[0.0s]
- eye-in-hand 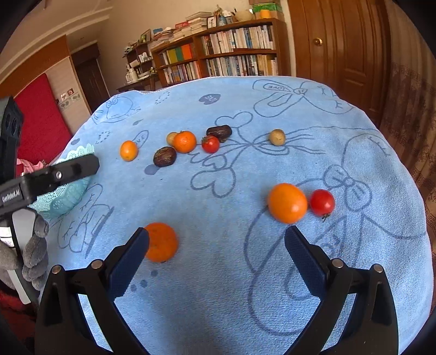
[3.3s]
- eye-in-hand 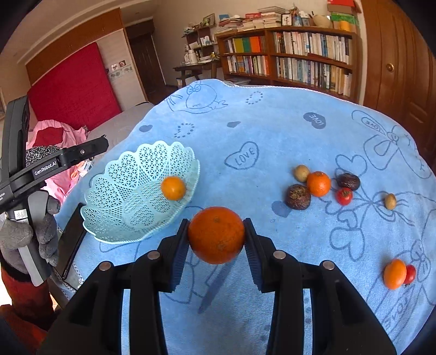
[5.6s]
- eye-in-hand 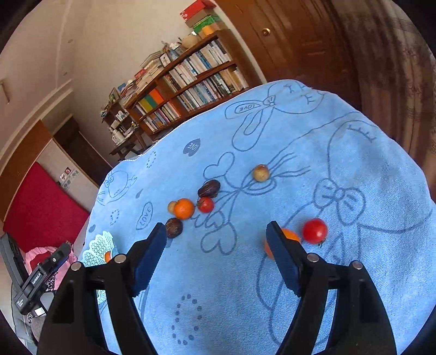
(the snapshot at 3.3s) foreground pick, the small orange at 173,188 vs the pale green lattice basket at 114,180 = The small orange.
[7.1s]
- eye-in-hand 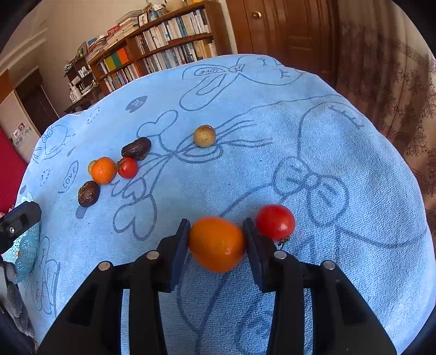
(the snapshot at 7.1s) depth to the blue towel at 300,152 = 6.0 in.
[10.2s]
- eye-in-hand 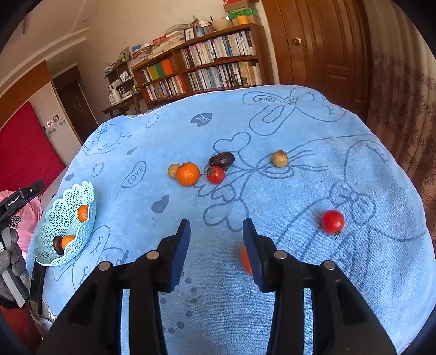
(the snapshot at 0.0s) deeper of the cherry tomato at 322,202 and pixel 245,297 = The cherry tomato at 322,202.
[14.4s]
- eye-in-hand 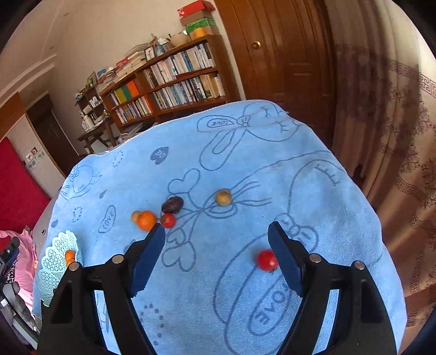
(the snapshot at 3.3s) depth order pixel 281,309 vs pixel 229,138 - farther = Pixel 229,138.
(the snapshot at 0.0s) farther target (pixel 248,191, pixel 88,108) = Pixel 88,108.
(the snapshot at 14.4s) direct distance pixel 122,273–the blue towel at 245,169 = 11.3 in.
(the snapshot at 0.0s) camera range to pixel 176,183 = 9.0 in.
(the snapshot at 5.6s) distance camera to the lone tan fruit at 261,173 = 9.9 in.
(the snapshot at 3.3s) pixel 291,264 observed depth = 2.6 in.
